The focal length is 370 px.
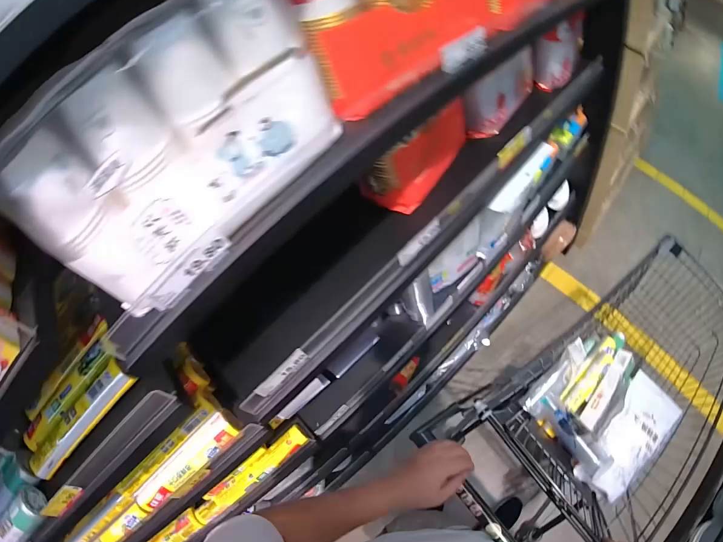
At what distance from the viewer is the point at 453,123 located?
62.4 cm

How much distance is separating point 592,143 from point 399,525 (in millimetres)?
1214

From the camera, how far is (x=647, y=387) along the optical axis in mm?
666

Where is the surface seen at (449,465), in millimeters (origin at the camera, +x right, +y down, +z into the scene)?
(122, 259, 445)

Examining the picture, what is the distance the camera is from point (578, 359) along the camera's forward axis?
829mm

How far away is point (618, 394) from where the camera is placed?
2.628ft

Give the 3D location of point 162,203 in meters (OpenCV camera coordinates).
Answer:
(-0.160, -0.057, 0.269)

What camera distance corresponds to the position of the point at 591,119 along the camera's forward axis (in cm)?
92.5

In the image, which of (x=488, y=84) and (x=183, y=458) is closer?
(x=183, y=458)

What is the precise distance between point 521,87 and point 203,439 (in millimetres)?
923

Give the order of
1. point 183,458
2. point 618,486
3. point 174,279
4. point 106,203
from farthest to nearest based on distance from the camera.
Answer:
point 618,486
point 183,458
point 174,279
point 106,203

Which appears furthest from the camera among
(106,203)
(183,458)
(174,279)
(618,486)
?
(618,486)

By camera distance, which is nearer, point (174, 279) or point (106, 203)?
point (106, 203)

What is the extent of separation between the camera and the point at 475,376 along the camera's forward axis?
1.40m

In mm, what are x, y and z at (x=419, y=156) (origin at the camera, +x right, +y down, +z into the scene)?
(93, -183, 572)

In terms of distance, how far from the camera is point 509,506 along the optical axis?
3.591ft

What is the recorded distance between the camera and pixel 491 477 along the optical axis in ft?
4.02

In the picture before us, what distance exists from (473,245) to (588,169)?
0.71 m

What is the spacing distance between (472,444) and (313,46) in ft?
4.33

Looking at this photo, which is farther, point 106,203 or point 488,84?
point 488,84

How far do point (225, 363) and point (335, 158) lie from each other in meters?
0.41

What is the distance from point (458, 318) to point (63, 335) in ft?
3.22

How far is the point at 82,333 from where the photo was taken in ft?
1.37
